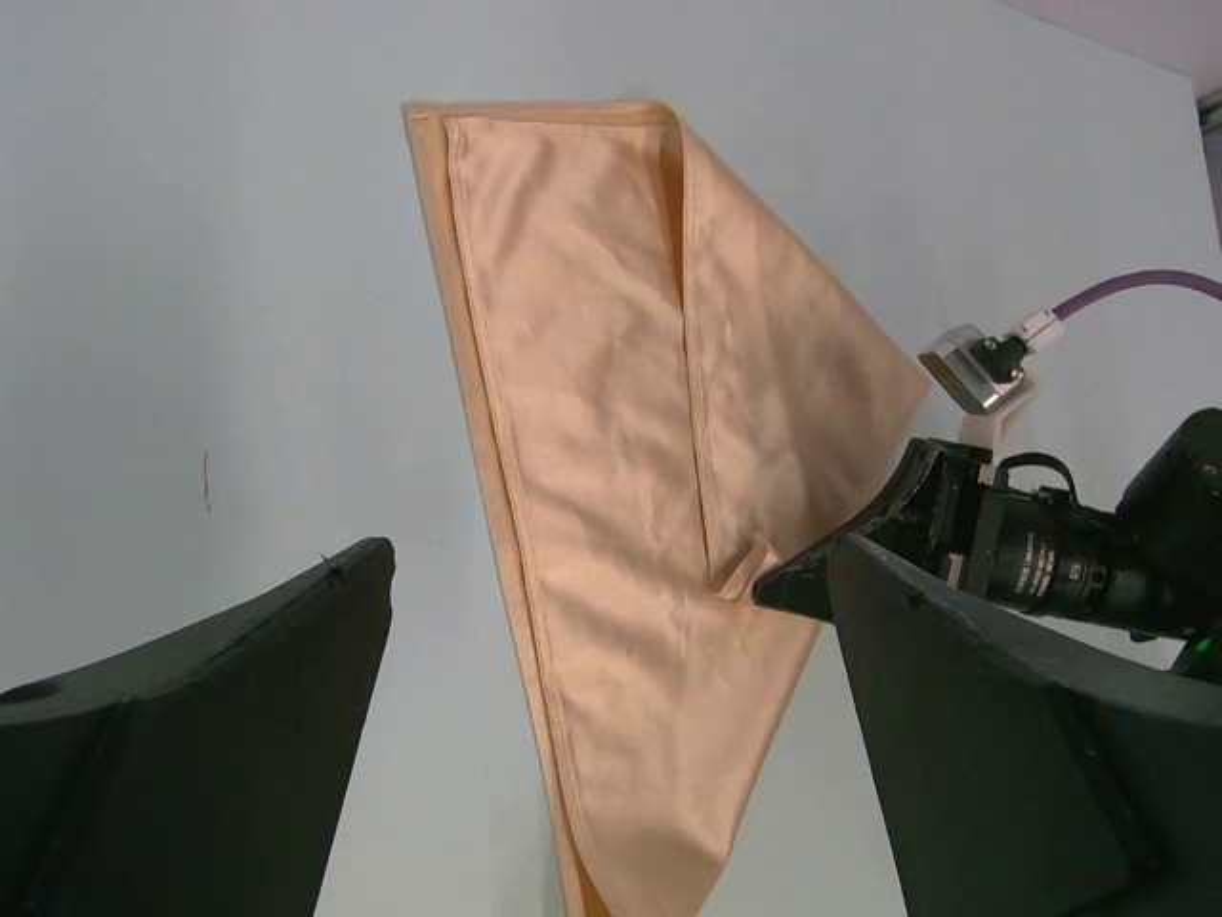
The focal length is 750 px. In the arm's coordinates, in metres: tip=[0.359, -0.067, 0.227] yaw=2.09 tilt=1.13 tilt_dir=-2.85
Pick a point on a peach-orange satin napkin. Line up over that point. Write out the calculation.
Peach-orange satin napkin: at (684, 400)
Where the gripper would land: (416, 587)
Gap right in the image ≈ 0.142 m
Gap up in the image ≈ 0.103 m
Image right, in the arm's axes = (cos(yaw), sin(yaw)) = (cos(2.09), sin(2.09)) = (-0.496, 0.868)
Image up, in the arm's axes = (-sin(yaw), cos(yaw)) = (-0.868, -0.496)
Move = gap right × image right + gap up × image up = 0.142 × (-0.496, 0.868) + 0.103 × (-0.868, -0.496) = (-0.160, 0.072) m
New position = tip + move = (0.359, -0.067) + (-0.160, 0.072) = (0.199, 0.005) m
Length of the move = √((-0.160)² + 0.072²) = 0.175 m
Lined up to begin with (within 0.02 m)? 0.175 ≥ 0.02, so no
